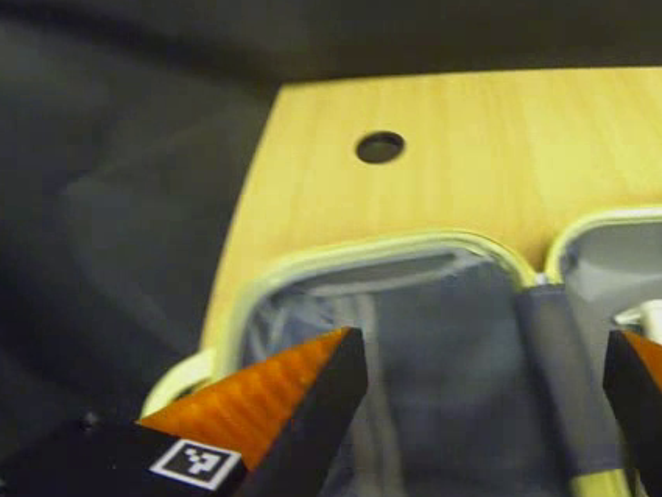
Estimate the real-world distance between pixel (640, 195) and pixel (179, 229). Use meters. 0.710 metres
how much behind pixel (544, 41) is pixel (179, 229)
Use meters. 0.328 metres
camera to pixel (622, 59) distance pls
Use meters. 0.521 metres
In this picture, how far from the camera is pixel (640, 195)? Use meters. 0.441 metres
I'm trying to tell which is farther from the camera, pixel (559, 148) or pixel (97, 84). pixel (97, 84)
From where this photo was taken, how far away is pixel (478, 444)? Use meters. 0.307 metres
